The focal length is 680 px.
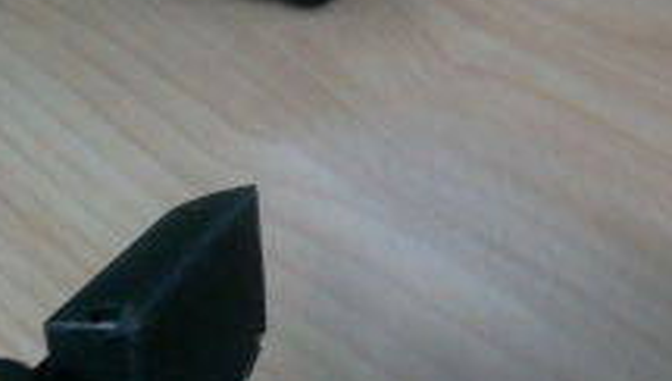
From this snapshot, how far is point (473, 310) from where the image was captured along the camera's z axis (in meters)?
0.141

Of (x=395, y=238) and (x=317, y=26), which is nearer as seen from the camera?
(x=395, y=238)

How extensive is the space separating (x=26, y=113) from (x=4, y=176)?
0.019 meters

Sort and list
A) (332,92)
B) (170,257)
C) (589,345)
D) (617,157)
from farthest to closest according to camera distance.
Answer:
(332,92) → (617,157) → (589,345) → (170,257)

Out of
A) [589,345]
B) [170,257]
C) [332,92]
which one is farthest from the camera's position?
[332,92]

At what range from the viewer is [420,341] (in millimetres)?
139

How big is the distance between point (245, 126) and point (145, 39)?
0.044 metres

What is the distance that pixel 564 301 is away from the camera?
0.139 metres

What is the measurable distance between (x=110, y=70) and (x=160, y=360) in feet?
0.446

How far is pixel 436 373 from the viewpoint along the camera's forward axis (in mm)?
135

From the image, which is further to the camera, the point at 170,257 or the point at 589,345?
the point at 589,345

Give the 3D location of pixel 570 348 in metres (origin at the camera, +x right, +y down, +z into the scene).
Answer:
(0.048, 0.032, 0.133)

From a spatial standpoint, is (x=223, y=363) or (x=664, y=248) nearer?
(x=223, y=363)

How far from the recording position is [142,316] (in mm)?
69

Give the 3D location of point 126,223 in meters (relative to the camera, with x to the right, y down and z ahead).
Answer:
(-0.047, 0.008, 0.164)

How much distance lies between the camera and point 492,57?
0.589 ft

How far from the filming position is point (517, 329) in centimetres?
13.7

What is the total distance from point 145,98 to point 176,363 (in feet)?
0.398

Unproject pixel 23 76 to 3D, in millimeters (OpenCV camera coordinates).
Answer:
(-81, -30, 194)

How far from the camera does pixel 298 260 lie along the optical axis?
6.02 inches

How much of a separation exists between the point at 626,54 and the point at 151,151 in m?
0.126

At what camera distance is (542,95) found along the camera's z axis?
0.170 meters
